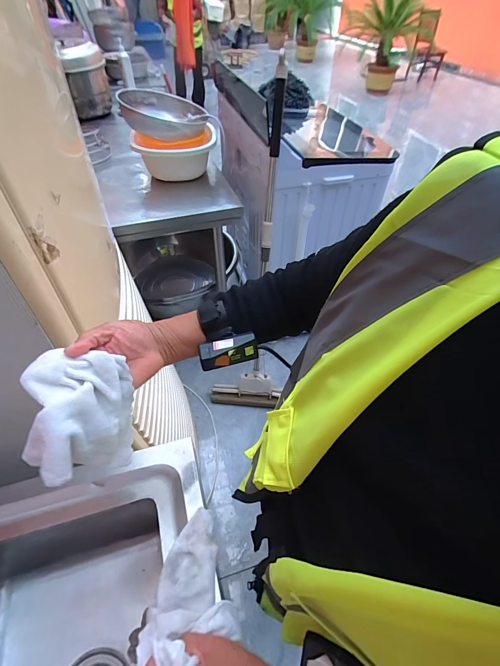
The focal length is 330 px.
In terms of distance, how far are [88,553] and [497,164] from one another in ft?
2.609

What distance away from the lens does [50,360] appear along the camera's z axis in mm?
333

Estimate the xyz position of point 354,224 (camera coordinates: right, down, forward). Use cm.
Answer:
(41.3, -42.9, 132.3)

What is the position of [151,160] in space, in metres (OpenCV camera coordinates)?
(-0.344, -0.602, 1.165)

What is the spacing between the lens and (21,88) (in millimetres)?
672

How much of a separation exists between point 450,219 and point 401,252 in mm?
32

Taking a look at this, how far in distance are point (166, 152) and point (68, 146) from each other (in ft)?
1.306

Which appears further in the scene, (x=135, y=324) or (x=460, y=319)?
(x=135, y=324)

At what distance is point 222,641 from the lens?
365 millimetres

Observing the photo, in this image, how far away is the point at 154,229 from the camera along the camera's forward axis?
1097 mm

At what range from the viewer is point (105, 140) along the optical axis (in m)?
1.569

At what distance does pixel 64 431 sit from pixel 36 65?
70.4 cm

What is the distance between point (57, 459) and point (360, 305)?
293 mm

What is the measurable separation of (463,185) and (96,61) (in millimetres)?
2403

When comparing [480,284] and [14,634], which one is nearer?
[480,284]

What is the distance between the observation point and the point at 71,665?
53.4 cm

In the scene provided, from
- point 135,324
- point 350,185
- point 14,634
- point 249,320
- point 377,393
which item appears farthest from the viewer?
point 350,185

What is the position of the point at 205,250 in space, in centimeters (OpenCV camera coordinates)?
(-25.1, -46.7, 189.4)

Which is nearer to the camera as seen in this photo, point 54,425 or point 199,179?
point 54,425

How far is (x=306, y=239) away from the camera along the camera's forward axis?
1.282m

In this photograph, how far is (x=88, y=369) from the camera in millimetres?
348

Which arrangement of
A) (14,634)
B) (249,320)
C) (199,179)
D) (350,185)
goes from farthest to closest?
(199,179) → (350,185) → (14,634) → (249,320)

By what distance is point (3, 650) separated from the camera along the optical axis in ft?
1.755
